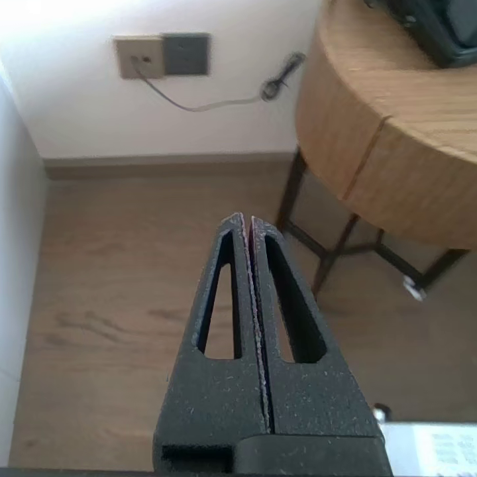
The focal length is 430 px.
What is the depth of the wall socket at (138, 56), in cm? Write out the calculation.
True size ≈ 8.7 cm
Edges: (117, 57), (163, 56)
Size in pixels = √((163 - 117)² + (57 - 56)²) = 46 px
Distance = focal length · true size / size in pixels = 430 · 8.7 / 46 = 81.3 cm
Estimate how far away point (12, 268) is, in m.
0.860
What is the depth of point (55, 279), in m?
0.980
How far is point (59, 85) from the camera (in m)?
0.866
